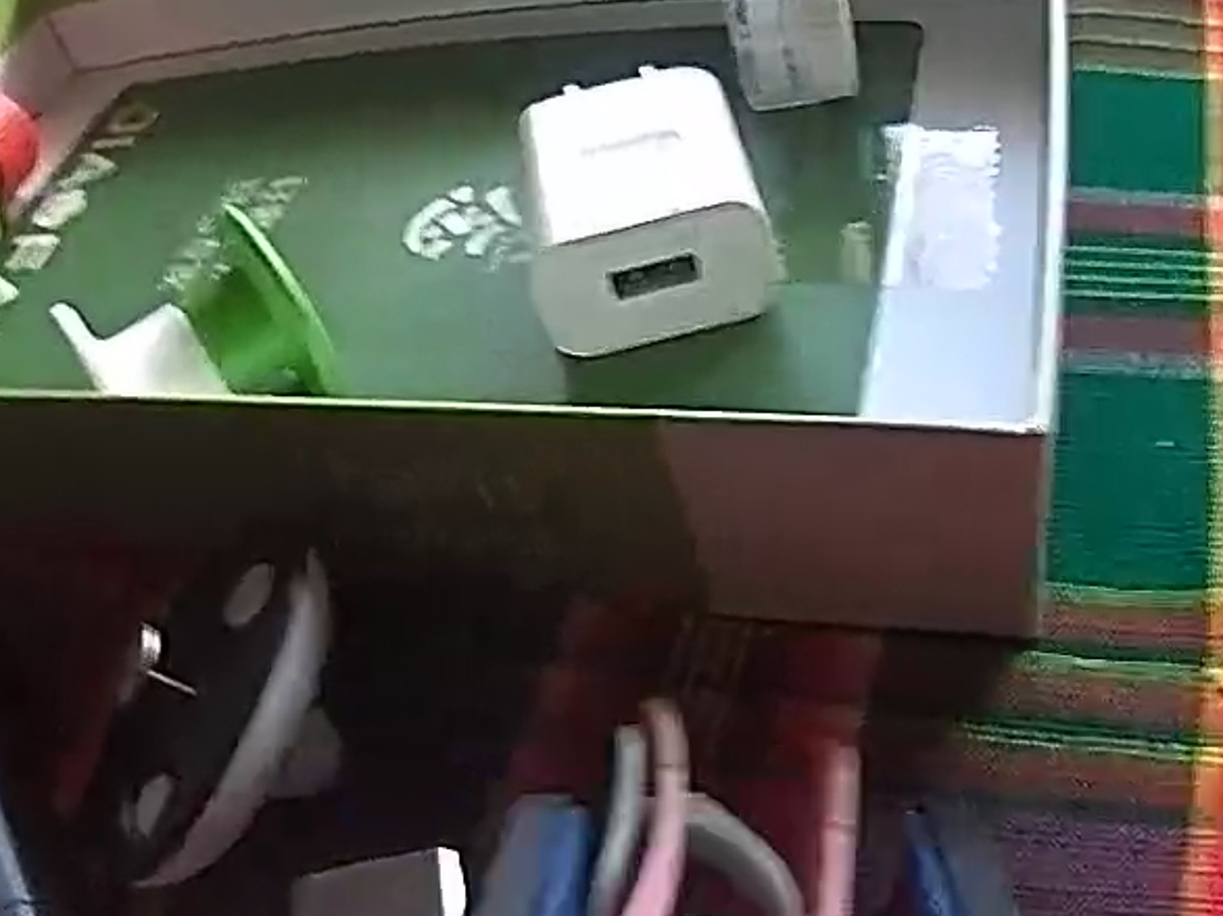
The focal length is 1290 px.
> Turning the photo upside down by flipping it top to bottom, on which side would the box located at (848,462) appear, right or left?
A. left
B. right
B
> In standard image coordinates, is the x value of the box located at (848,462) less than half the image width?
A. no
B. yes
A
